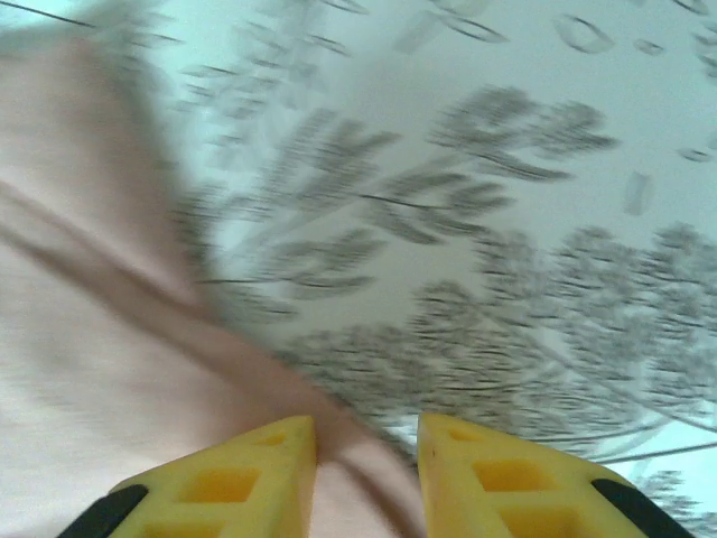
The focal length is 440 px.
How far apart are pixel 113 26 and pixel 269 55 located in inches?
1.38

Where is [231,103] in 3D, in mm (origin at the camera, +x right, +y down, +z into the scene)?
(-27, -35, 91)

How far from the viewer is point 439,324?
0.301 feet

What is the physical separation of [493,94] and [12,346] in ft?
0.411

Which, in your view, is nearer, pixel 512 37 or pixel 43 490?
pixel 512 37

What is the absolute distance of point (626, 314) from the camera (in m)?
0.087

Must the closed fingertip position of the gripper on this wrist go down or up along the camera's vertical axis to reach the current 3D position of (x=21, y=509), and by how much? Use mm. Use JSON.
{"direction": "down", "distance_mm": 27}

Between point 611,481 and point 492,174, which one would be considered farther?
point 492,174

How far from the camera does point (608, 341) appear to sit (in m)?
0.088

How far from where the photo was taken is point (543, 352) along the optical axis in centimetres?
9.0

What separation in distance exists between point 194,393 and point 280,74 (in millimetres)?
73

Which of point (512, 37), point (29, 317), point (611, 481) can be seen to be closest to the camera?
point (611, 481)

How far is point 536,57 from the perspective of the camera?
0.082 m

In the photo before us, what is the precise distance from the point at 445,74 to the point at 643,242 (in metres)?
0.051

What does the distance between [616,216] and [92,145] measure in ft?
0.366

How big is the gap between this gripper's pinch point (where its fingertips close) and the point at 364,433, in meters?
0.004

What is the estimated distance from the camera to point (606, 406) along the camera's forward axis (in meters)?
0.090

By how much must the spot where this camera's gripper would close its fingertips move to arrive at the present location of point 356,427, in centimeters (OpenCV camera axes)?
(-0.2, 0.0, 0.4)

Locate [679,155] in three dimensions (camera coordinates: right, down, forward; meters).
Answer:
(0.060, -0.021, 0.082)

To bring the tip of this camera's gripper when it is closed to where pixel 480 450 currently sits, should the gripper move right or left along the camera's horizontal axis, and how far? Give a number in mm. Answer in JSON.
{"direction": "right", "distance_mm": 19}

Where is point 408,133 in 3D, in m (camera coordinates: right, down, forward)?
(0.009, -0.027, 0.087)

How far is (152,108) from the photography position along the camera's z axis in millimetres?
94

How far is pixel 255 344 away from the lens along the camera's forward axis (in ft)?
0.320

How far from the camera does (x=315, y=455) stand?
0.304 feet

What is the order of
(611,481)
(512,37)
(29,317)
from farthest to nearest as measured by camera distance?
(29,317), (512,37), (611,481)

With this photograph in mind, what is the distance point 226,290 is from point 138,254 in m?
0.022

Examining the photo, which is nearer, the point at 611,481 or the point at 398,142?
the point at 611,481
